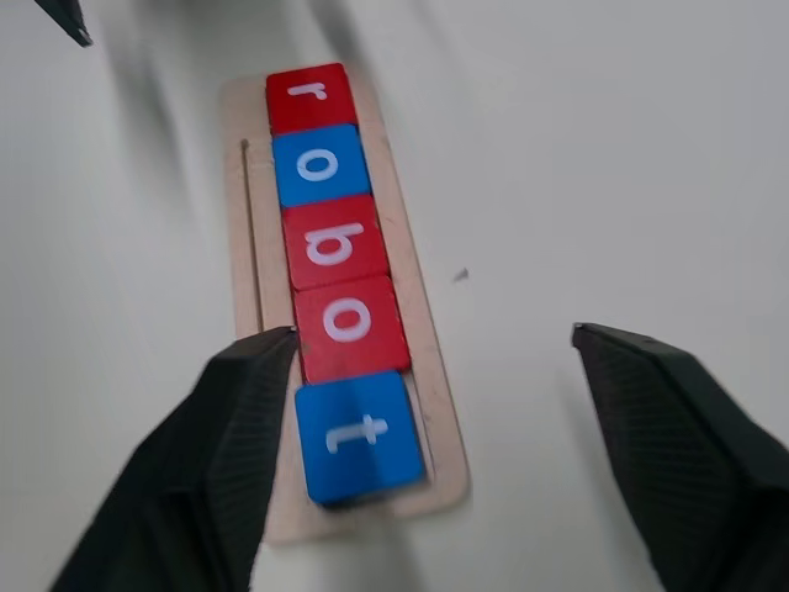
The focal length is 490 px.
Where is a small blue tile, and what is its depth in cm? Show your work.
Location: (360, 444)
Opposite edges: (349, 380), (368, 493)
Size in the image = sqrt((368 - 349)**2 + (493 - 380)**2) = 115 px
Actual size ~ 3.1 cm
Depth = focal length * actual size / size in the image = 490 * 3.1 / 115 = 13.2 cm
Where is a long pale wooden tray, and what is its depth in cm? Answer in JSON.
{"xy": [261, 289], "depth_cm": 16.5}
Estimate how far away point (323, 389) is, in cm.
14.1
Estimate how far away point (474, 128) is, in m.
0.197
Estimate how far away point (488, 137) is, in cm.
19.6
